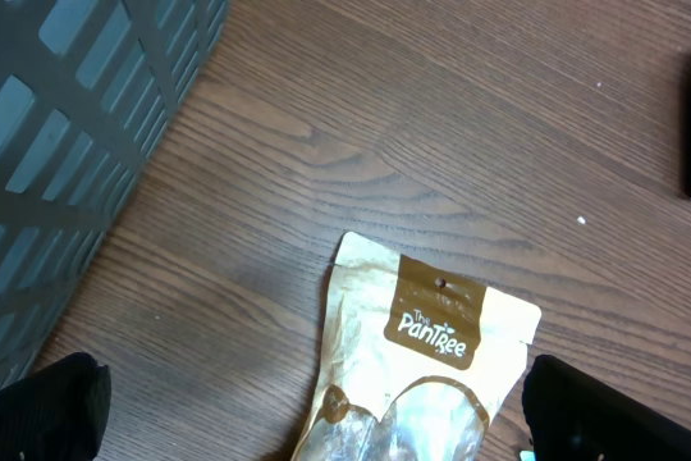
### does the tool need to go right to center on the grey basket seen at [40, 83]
No

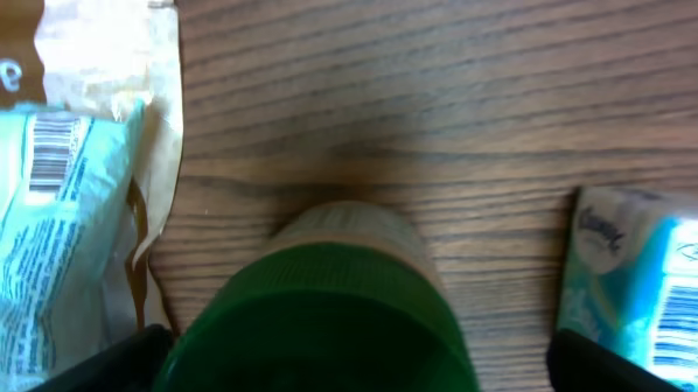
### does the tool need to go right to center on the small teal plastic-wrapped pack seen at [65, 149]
No

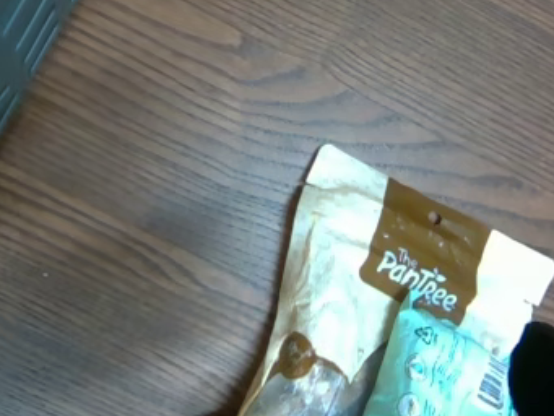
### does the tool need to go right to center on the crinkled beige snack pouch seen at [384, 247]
Yes

